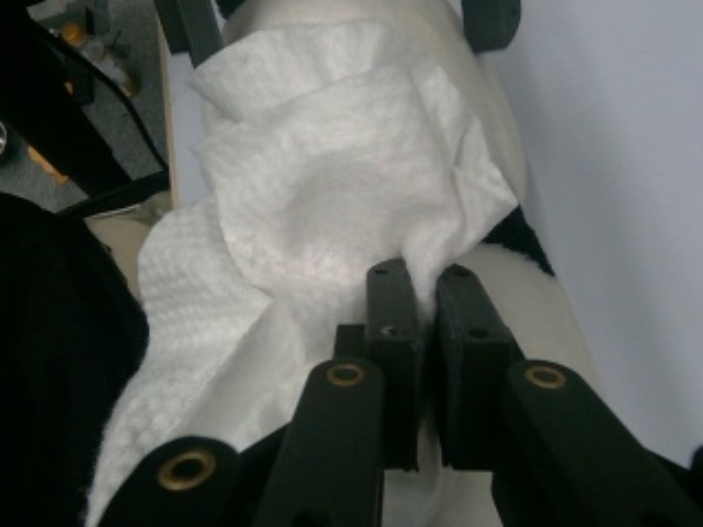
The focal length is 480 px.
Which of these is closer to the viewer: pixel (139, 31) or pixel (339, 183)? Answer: Pixel (339, 183)
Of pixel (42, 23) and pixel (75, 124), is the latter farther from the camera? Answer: Nope
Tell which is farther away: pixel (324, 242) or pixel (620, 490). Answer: Pixel (324, 242)
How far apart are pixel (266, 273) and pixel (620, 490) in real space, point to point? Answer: 4 in
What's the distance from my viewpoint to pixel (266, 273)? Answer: 5 in
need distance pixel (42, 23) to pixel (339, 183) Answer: 61 in
